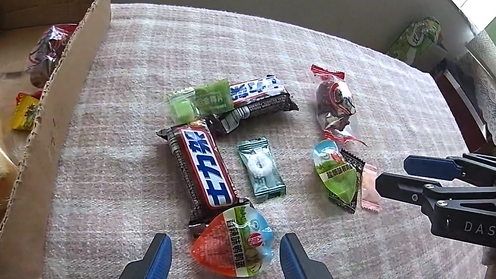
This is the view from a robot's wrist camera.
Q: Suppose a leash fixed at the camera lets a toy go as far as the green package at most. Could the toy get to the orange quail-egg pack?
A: Yes
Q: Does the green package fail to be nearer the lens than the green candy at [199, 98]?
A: Yes
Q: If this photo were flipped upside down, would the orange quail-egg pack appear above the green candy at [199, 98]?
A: Yes
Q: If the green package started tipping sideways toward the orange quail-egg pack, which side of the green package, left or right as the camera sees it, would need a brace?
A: Left
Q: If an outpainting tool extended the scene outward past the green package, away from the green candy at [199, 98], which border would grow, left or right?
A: Right
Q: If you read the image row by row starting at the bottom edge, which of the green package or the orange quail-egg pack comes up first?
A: The orange quail-egg pack
